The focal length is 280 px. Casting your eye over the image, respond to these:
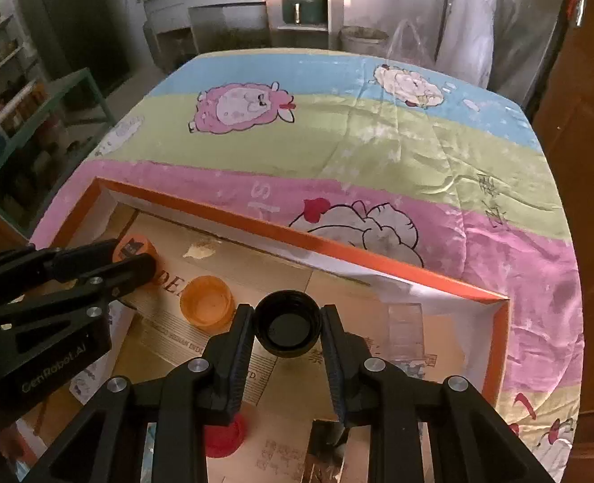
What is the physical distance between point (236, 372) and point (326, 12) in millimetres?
1580

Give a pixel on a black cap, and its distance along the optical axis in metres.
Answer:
(288, 324), 0.122 metres

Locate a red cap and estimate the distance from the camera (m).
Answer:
(225, 436), 0.104 m

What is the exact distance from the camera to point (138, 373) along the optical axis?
0.429 feet

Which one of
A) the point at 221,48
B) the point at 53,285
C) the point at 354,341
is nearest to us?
the point at 354,341

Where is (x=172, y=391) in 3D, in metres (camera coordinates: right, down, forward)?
(-0.033, 0.041, 0.061)

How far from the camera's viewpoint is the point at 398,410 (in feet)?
0.183

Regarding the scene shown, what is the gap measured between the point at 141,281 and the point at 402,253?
16.1 cm

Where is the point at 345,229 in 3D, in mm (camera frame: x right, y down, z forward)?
(31, -8, 176)

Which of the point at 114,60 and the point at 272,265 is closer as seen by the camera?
the point at 272,265

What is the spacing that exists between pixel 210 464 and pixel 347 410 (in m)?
0.103

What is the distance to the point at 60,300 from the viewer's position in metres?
0.082

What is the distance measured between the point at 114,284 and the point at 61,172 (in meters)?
1.565

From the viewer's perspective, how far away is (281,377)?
0.430 ft

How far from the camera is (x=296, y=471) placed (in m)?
0.104

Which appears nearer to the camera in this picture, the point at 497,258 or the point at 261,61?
the point at 497,258

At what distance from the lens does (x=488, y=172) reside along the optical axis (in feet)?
0.665

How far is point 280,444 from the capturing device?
4.41 inches

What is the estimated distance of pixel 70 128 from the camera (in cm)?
134.3
